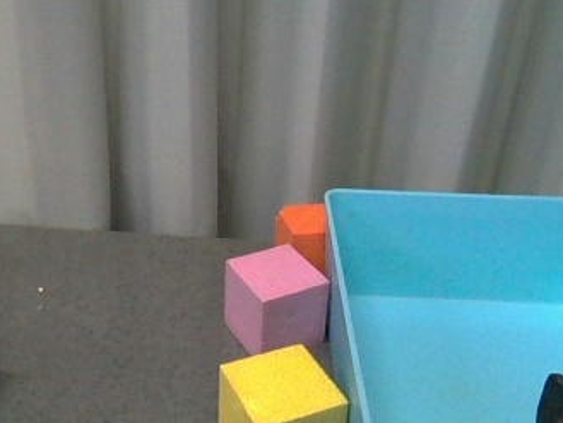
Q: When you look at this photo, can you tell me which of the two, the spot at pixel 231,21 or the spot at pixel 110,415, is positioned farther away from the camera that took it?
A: spot at pixel 231,21
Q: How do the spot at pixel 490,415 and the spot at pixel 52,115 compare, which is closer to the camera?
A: spot at pixel 490,415
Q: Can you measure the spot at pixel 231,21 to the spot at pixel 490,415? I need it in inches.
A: 15.7
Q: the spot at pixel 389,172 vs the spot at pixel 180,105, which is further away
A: spot at pixel 389,172
